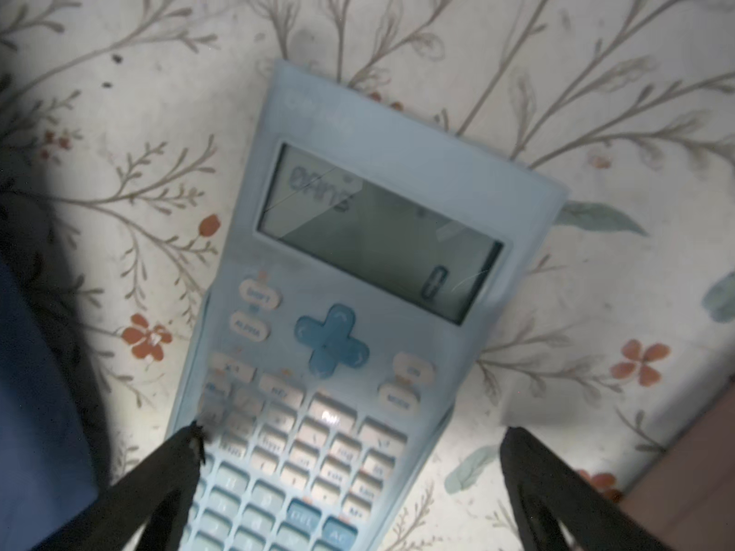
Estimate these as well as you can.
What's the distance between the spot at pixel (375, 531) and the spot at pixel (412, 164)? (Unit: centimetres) Approx. 10.7 cm
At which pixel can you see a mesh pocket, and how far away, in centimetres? I don't see any mesh pocket in this image.
